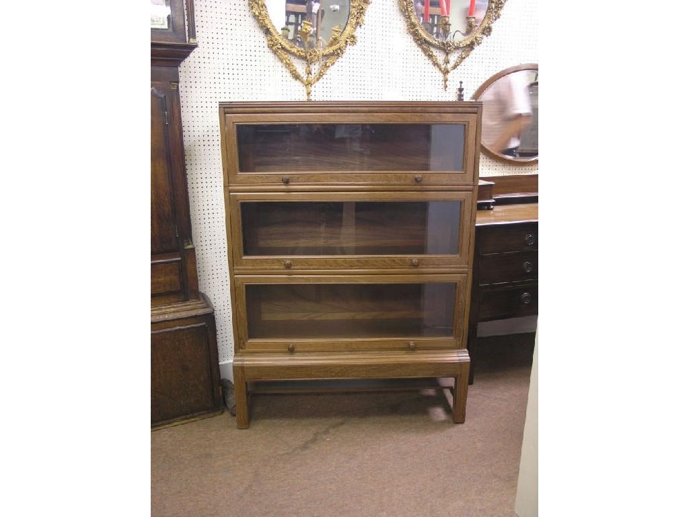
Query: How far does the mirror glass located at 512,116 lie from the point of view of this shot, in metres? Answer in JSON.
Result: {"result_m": 2.63}
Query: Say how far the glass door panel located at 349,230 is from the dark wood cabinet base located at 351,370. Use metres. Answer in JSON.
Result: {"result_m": 0.52}
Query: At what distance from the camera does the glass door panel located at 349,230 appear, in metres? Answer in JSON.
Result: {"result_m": 2.07}
